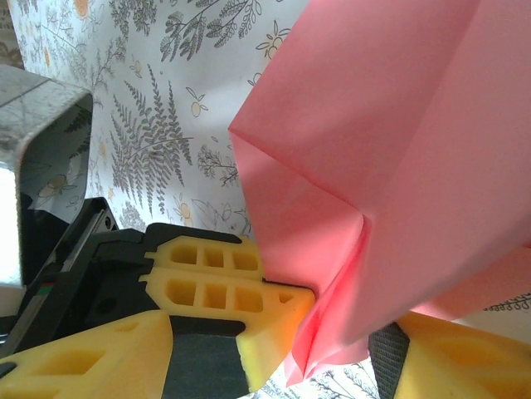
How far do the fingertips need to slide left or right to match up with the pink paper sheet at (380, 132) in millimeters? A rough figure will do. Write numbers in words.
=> right: thirty-one millimetres
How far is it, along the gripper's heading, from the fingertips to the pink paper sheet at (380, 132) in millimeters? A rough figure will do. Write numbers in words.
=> twenty-one millimetres
